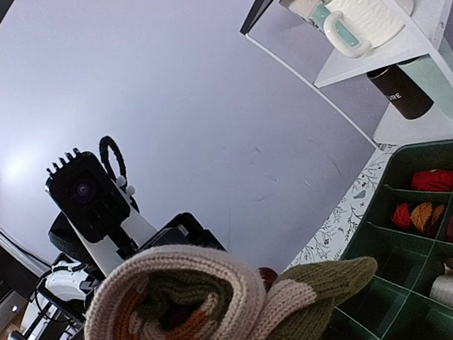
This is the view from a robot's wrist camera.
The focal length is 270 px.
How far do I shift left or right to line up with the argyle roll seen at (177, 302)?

Left by 0.8cm

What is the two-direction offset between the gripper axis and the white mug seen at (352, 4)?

Right by 17.8cm / up by 16.0cm

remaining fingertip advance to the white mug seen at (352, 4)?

About 24.0cm

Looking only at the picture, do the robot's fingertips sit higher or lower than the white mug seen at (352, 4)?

Lower

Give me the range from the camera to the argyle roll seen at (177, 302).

About 6.7cm

